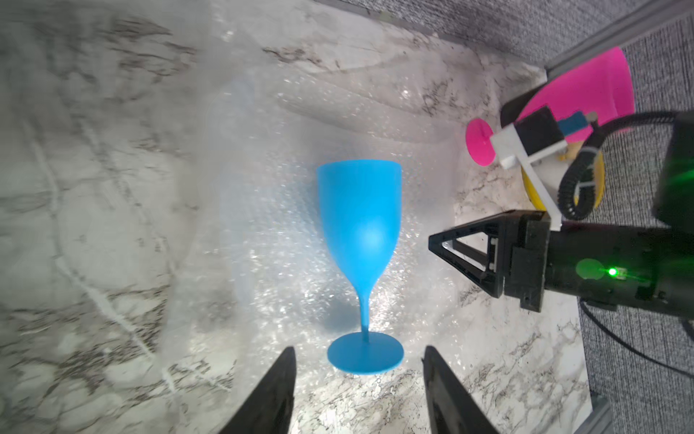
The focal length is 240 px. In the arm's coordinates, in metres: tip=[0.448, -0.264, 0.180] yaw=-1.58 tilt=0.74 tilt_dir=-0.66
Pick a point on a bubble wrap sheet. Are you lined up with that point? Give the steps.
Bubble wrap sheet: pixel (264, 294)
Going straight down, the gripper lands at: (274, 291)
Gap right in the image ≈ -0.009 m
Gap up in the image ≈ -0.002 m
Image right, in the arm's axes = (cos(yaw), sin(yaw)) = (cos(-1.58), sin(-1.58)) = (-0.009, -1.000)
Image up, in the arm's axes = (-sin(yaw), cos(yaw)) = (1.000, -0.009)
Move = gap right × image right + gap up × image up = -0.009 × (-0.009, -1.000) + (-0.002) × (1.000, -0.009) = (-0.002, 0.009) m
New position = tip + move = (0.448, -0.264) + (-0.002, 0.009) = (0.446, -0.255) m
Length of the move = √((-0.002)² + 0.009²) = 0.009 m
Lined up (within 0.02 m)? 0.009 < 0.02, so yes
